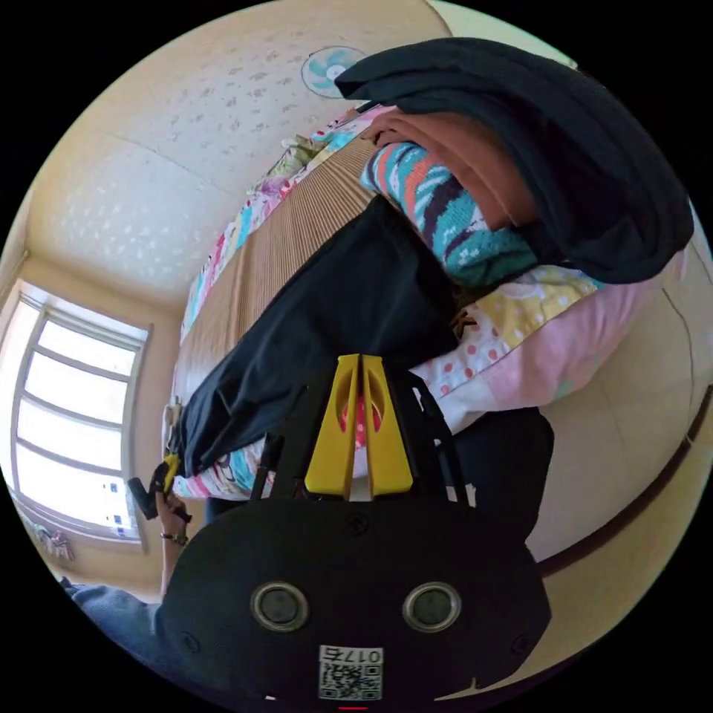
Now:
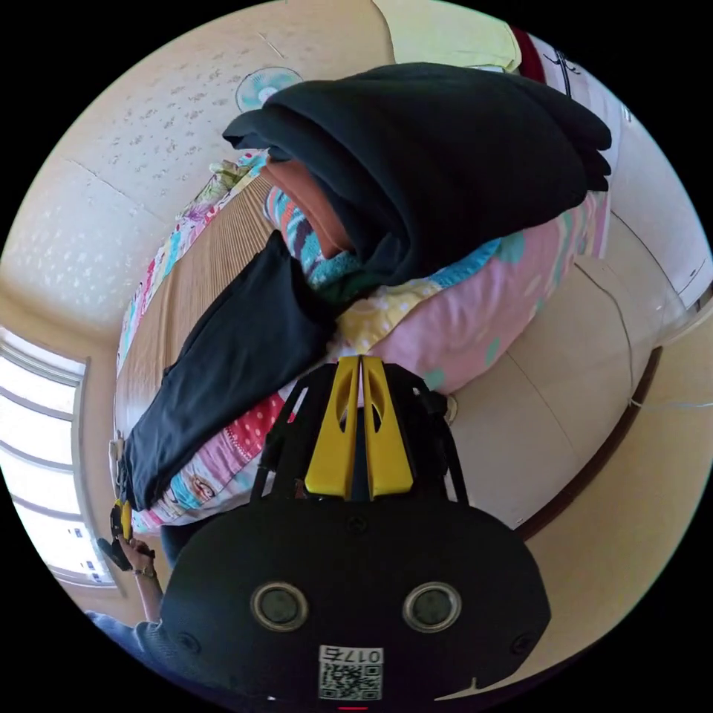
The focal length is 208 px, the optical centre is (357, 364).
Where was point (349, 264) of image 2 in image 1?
[508, 241]
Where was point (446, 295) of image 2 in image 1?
[596, 297]
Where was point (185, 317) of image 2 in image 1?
[263, 287]
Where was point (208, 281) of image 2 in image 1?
[291, 251]
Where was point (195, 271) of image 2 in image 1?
[274, 242]
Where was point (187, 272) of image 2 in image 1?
[264, 244]
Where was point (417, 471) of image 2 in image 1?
on the gripper
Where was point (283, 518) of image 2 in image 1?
on the gripper
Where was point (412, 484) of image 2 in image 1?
on the gripper
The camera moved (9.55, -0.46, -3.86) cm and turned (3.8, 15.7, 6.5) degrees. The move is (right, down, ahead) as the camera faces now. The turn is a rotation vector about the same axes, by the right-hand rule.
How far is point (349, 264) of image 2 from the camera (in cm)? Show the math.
Match in image 1: (508, 241)
Lens distortion: too large to triangulate
Depth ≈ 22.9 cm
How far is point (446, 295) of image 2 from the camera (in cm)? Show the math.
Match in image 1: (596, 297)
Lens distortion: too large to triangulate
Depth ≈ 23.1 cm
